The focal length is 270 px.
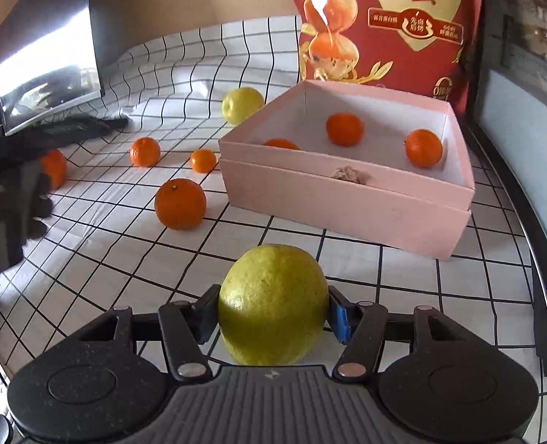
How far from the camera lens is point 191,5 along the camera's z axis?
376 mm

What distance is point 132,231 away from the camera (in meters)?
0.243

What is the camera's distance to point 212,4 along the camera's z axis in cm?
36.7

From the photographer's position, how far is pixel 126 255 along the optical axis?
8.62 inches

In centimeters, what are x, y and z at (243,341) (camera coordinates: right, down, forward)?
(-1.2, 4.9, 10.3)

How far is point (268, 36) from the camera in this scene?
1.266 feet

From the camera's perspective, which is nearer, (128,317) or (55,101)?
(128,317)

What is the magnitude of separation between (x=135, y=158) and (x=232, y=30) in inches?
11.60

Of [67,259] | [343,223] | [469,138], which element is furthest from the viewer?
[469,138]

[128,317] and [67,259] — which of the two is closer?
[128,317]

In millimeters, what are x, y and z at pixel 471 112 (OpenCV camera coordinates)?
(280, -156, 283)

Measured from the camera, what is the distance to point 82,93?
414 mm

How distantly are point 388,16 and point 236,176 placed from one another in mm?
261

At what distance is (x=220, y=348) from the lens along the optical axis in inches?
6.01

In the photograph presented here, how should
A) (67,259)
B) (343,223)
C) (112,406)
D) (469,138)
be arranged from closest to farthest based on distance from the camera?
(112,406) → (343,223) → (67,259) → (469,138)

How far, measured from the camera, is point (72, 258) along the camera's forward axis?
22.3 centimetres

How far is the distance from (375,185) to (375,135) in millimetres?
188

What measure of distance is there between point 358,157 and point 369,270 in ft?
0.499

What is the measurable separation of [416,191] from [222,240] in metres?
0.153

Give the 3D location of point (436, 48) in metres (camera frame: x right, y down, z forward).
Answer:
(0.188, -0.200, 0.222)

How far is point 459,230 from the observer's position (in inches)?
6.07

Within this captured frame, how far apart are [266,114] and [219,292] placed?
0.201 m

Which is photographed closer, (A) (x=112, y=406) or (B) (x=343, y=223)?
(A) (x=112, y=406)
